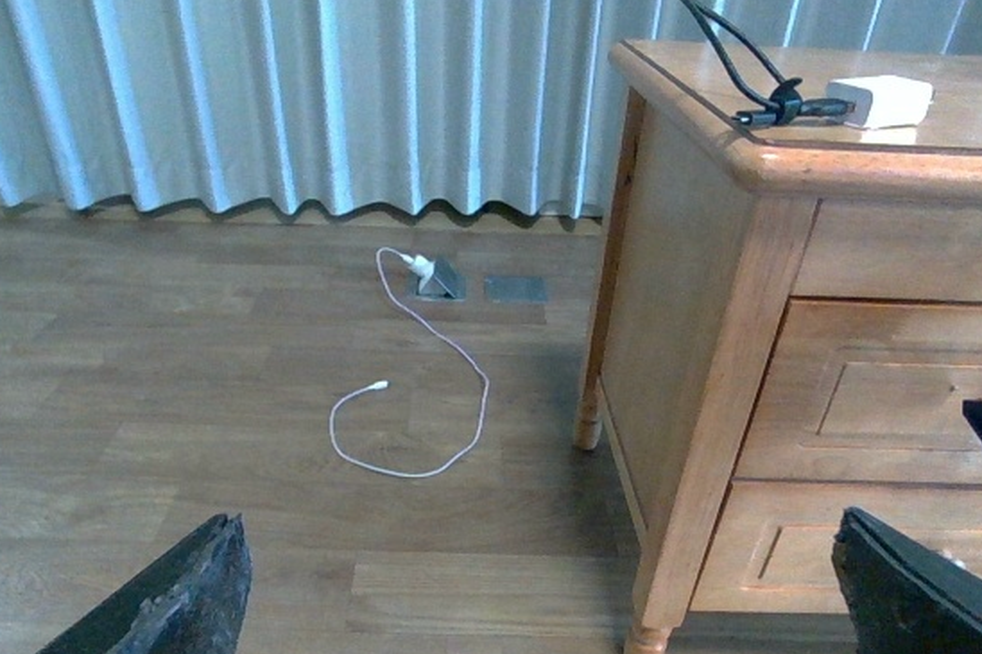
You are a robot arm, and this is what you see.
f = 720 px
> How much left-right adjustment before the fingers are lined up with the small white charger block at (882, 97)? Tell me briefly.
It comes to 233 millimetres right.
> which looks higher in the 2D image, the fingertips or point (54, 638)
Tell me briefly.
The fingertips are higher in the 2D image.
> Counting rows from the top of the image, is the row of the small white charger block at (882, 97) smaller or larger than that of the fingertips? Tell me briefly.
The row number is smaller for the small white charger block at (882, 97).
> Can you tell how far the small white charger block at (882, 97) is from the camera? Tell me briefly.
It's about 405 millimetres away.
